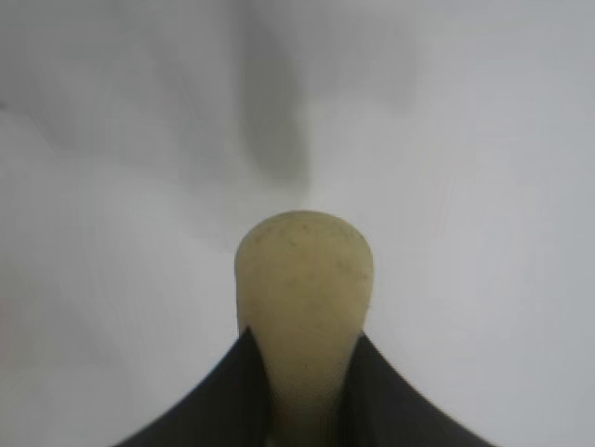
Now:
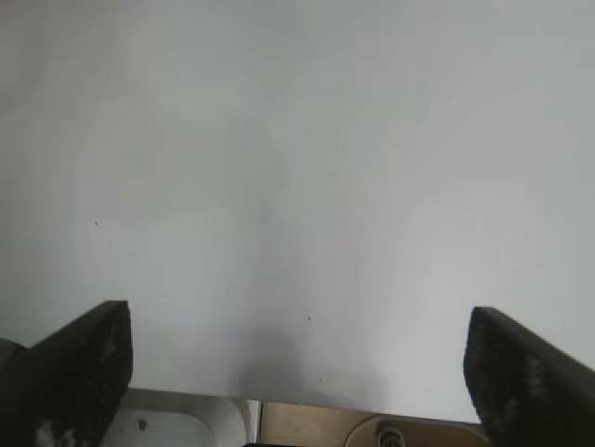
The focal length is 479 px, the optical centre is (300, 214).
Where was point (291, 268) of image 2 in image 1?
out of view
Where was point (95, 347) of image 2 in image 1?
on the gripper
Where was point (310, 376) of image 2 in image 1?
out of view
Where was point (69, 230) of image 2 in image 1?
out of view
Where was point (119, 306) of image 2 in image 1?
on the gripper
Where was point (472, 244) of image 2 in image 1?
out of view
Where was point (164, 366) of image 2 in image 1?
out of view
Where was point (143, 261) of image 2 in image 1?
out of view
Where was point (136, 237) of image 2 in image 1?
out of view
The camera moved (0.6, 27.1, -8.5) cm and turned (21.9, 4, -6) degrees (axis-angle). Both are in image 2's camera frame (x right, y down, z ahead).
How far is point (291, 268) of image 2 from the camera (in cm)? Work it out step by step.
Same point in image 1: out of view, so can't triangulate
Estimated depth ~ 28.1 cm
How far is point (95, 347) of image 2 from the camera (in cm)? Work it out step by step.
Same point in image 1: it moves with the camera, so can't triangulate
Estimated depth ~ 10.1 cm
